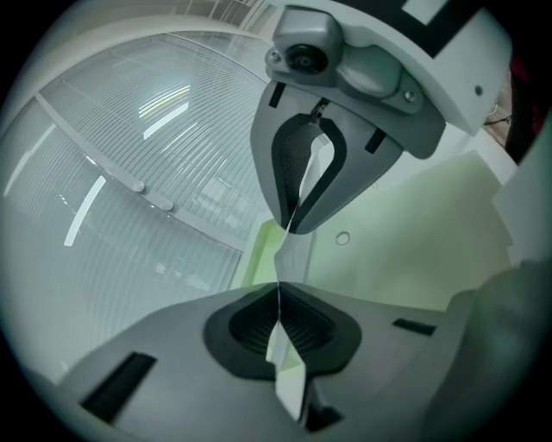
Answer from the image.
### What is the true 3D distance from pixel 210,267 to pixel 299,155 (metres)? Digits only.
0.317

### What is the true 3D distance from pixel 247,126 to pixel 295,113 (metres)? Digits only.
0.523

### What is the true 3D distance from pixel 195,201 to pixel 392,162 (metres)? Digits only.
0.387

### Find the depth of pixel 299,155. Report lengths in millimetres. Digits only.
114

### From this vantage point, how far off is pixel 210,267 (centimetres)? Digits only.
29.3

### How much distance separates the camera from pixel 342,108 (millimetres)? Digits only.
64

